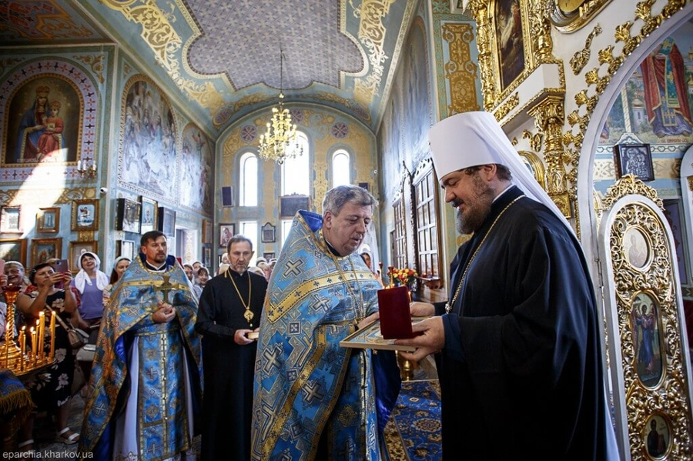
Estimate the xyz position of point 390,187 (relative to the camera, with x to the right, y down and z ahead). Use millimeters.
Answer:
(1595, -1554, 13070)

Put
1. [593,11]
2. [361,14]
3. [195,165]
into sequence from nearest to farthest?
[593,11], [361,14], [195,165]

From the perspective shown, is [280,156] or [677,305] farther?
[280,156]

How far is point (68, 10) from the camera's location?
25.7ft

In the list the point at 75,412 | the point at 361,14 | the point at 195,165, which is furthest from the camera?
the point at 195,165

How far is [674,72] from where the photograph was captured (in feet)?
19.9

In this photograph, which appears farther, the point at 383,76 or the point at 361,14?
the point at 383,76

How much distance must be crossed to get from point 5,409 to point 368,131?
16.0m

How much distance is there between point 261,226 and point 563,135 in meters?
14.8

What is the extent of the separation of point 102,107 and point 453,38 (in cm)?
831

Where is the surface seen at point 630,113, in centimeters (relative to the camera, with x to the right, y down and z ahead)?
(453, -187, 579)

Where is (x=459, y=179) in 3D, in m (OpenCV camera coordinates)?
(0.50, -0.23, 1.61)

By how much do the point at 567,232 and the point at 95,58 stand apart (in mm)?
11241

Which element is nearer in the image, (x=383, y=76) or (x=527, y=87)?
(x=527, y=87)

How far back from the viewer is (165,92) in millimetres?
11633

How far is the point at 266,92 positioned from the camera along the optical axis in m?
15.2

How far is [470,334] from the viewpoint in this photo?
4.21ft

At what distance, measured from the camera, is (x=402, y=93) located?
9867 millimetres

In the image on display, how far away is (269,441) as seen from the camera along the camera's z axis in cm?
197

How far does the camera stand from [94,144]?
8.81 metres

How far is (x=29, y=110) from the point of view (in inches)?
353

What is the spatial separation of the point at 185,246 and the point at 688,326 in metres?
14.6

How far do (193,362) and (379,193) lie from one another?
1352 cm
